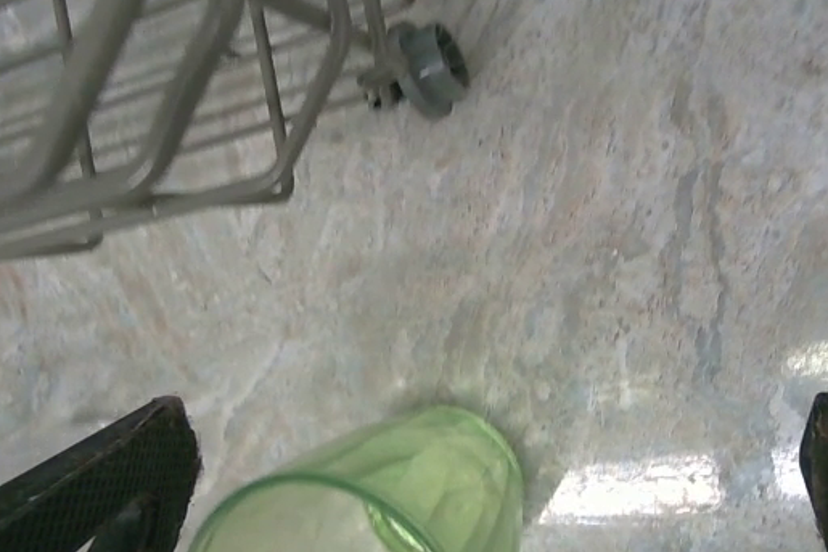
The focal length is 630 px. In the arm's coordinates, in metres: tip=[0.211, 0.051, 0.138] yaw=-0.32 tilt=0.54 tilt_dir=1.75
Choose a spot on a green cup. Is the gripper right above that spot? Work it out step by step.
Green cup: pixel (407, 499)
Where the gripper would land: (600, 302)
Error right in the image ≈ -0.037 m
Error up in the image ≈ -0.039 m
Image right, in the arm's axes = (cos(yaw), sin(yaw)) = (cos(-0.32), sin(-0.32)) = (0.949, -0.315)
Image up, in the arm's axes = (-sin(yaw), cos(yaw)) = (0.315, 0.949)
Move = error right × image right + error up × image up = -0.037 × (0.949, -0.315) + (-0.039) × (0.315, 0.949) = (-0.047, -0.025) m
Target = tip + move = (0.211, 0.051) + (-0.047, -0.025) = (0.164, 0.026) m
Distance to move = √((-0.047)² + (-0.025)²) = 0.053 m
Lined up (within 0.02 m)? 0.053 ≥ 0.02, so no
